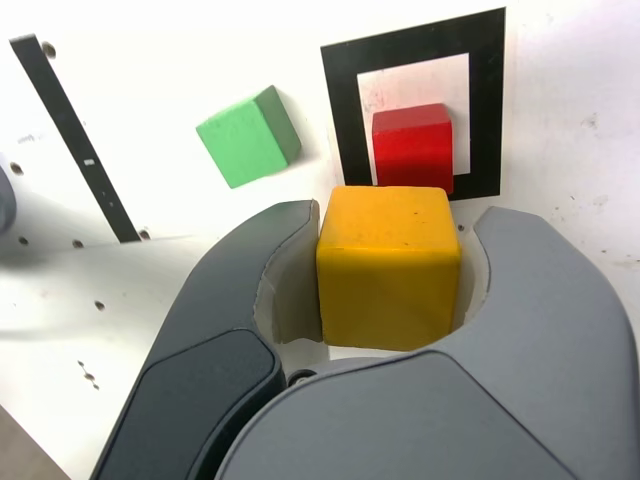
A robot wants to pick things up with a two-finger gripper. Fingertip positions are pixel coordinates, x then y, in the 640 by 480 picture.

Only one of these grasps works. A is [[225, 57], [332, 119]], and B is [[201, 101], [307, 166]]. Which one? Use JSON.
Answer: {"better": "B", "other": "slips"}

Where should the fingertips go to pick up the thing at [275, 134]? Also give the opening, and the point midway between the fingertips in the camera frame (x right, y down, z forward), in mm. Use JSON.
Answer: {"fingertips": [[205, 103], [307, 159]], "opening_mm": 70, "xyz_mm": [-37, -67, 240]}

